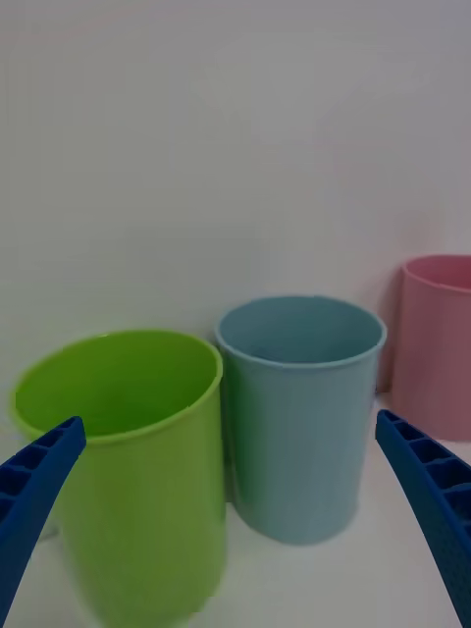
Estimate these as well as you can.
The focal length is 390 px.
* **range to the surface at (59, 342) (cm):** 37.3
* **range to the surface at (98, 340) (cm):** 38.0
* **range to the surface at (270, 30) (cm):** 38.1
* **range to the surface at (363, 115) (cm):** 44.8
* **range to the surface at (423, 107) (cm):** 48.2
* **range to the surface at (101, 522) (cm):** 27.9
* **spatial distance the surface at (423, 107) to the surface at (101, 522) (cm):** 57.0
